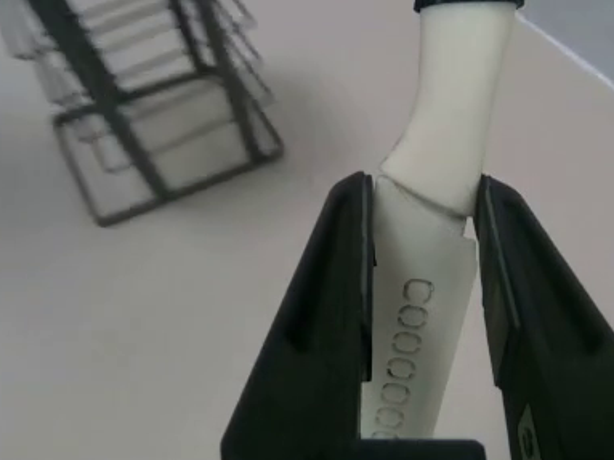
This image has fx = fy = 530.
The spot at (359, 72) — depth? Tell me briefly. Answer: The spot at (359, 72) sits about 20.6 in away.
Give me the range from the camera to the spot at (42, 156). Tell me briefly. Answer: Close to 18.1 in.
From this vantage point, how far off is the spot at (177, 306)? Tell me briefly. Answer: Roughly 15.3 in.
depth from camera for the spot at (175, 39)
Tell me briefly. Answer: Roughly 21.6 in from the viewpoint.
